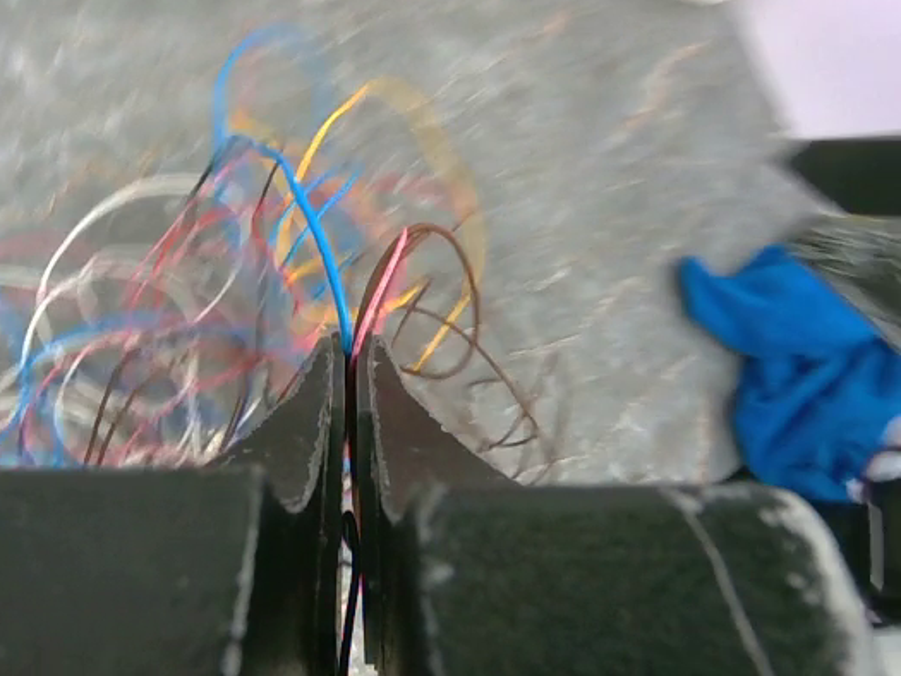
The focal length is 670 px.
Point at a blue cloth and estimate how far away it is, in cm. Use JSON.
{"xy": [819, 390], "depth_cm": 51.0}
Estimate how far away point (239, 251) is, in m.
0.36
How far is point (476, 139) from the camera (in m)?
0.46
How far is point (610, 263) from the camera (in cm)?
48.9
